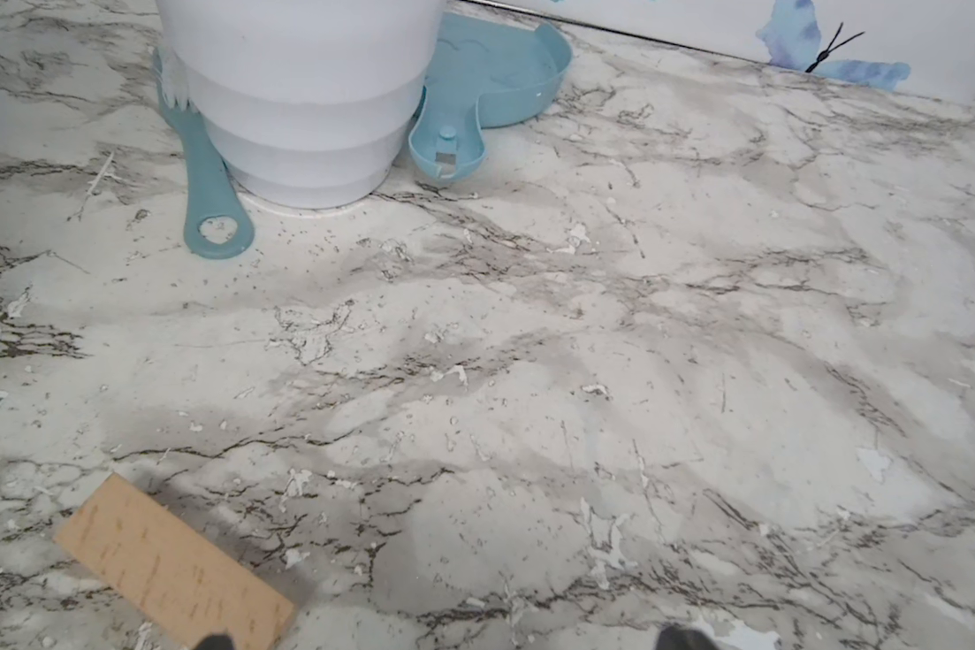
The length of the wood block at (133, 544) is about 74 mm.
